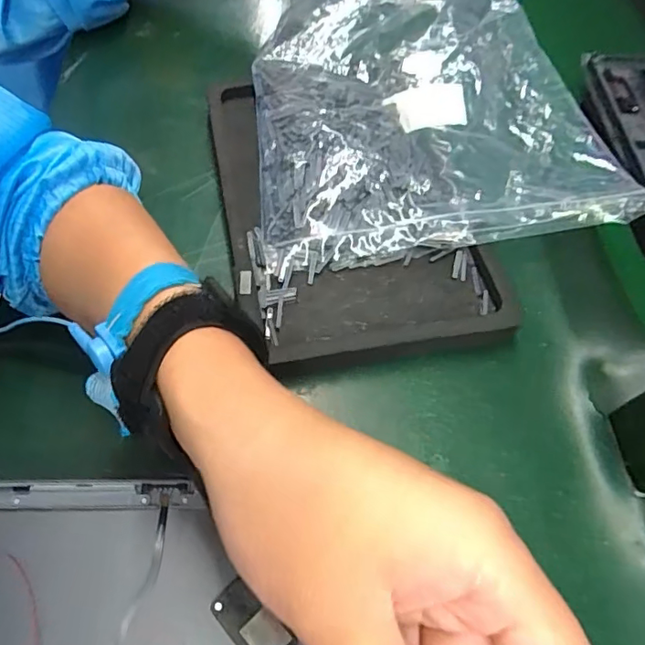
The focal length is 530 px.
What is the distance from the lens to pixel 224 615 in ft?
0.724

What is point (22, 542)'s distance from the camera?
229 millimetres

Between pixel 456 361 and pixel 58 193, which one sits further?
pixel 456 361

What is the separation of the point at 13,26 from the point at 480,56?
38.9cm

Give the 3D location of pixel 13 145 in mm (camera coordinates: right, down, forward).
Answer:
(-152, -86, 239)

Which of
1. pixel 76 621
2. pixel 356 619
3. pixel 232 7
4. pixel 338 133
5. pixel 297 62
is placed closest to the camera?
pixel 356 619

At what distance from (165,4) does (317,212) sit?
33.8cm

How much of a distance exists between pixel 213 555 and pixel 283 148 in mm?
259

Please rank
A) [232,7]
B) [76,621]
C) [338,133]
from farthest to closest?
[232,7] > [338,133] > [76,621]

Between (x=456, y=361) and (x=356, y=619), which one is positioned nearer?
(x=356, y=619)

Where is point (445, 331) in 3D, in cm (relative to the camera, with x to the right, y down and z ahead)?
(6.4, 0.5, 30.4)

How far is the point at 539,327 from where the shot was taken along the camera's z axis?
332mm

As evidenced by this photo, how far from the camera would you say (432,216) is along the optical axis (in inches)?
13.21

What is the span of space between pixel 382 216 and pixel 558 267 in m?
0.120

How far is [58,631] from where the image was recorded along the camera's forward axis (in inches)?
8.56

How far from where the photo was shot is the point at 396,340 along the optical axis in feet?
0.989

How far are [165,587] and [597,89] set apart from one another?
45.5 cm

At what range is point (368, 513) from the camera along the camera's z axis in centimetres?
13.8

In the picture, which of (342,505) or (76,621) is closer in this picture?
(342,505)

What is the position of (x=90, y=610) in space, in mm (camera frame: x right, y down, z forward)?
(-104, 128, 223)

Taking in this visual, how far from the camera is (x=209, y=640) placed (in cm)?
22.1

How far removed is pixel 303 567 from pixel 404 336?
18.3cm

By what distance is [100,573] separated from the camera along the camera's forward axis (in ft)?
0.754
